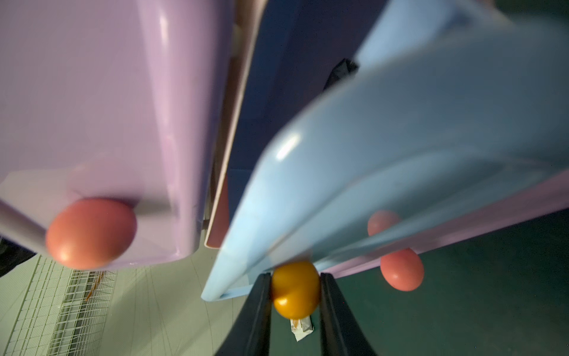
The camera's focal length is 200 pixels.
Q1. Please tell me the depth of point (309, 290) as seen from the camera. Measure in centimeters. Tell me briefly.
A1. Point (309, 290) sits 8.3 centimeters from the camera.

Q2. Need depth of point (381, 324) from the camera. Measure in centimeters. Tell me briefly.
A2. The depth of point (381, 324) is 17.8 centimeters.

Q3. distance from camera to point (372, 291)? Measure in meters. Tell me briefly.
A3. Point (372, 291) has a depth from the camera of 0.188 meters.

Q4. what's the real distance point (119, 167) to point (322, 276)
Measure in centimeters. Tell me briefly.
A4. Between point (119, 167) and point (322, 276), the distance is 8.5 centimeters.

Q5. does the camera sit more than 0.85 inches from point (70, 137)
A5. Yes.

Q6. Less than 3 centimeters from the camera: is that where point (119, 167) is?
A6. No.

